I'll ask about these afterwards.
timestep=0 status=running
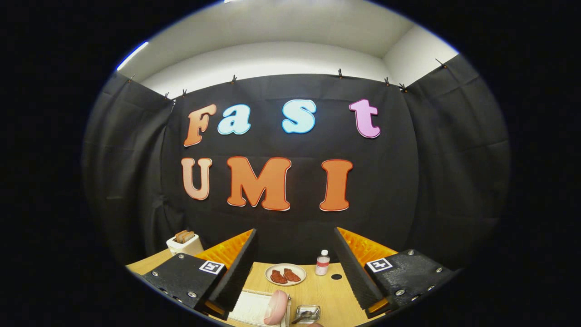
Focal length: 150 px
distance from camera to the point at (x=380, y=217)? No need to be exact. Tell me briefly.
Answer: 26 in.
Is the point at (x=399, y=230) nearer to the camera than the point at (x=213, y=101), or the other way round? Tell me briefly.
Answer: The point at (x=399, y=230) is nearer.
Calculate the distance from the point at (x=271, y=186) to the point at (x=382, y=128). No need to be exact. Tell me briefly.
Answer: Roughly 28 in.
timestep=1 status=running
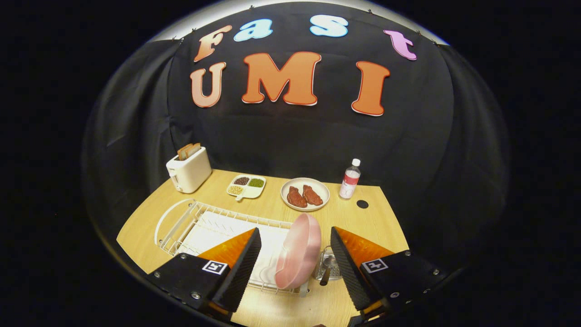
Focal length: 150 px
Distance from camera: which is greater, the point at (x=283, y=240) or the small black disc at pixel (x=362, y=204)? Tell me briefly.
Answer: The small black disc at pixel (x=362, y=204) is farther.
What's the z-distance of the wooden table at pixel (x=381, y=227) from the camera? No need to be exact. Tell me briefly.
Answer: Estimated at 16 in.
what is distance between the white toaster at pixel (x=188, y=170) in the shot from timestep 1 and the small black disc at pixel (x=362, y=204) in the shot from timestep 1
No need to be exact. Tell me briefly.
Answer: Somewhere around 27 in.
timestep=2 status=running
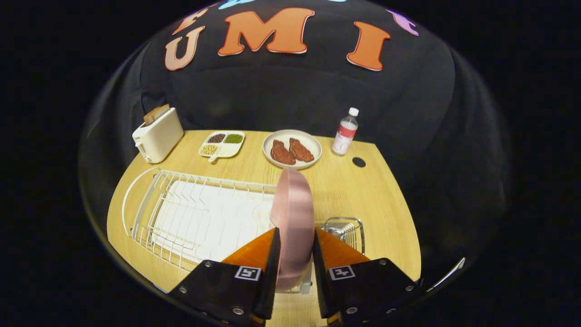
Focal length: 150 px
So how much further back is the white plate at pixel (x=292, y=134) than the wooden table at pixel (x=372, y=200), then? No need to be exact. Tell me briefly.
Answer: The gap is 6 in.
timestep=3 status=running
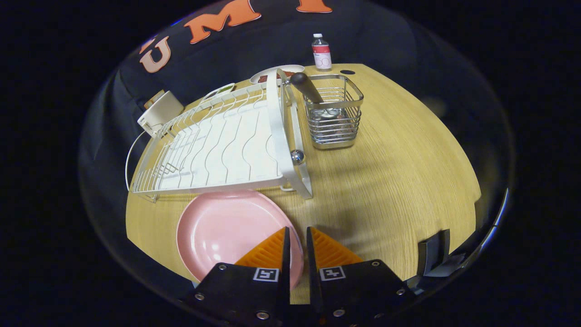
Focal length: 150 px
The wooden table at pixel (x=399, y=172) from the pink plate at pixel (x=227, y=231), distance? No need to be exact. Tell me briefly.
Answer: The distance is about 11 in.
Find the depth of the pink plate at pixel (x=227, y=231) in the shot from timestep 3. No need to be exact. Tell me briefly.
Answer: It's about 7 in away.
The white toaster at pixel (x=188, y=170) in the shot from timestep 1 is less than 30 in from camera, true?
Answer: yes
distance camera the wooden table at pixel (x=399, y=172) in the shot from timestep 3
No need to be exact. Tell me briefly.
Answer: 7 in or so.
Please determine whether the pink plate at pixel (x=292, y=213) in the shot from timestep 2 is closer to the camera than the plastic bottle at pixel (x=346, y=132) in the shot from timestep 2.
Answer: yes
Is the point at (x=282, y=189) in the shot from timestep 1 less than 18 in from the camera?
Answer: no
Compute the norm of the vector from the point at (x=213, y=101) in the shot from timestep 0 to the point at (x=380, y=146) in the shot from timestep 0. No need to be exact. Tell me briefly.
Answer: Approximately 43 in.
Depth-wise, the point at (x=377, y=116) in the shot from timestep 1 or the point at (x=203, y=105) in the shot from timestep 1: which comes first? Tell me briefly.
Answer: Pretty sure it's the point at (x=377, y=116) in the shot from timestep 1.
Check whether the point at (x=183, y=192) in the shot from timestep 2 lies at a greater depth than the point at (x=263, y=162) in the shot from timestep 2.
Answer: no
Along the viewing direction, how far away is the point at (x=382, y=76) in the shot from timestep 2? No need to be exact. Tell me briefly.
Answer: Around 15 in.
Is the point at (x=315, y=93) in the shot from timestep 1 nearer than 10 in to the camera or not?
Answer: no
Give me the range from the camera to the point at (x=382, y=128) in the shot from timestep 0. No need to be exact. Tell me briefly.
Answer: Depth: 28 in.
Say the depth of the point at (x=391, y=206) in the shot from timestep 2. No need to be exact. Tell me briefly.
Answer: 14 in, roughly.
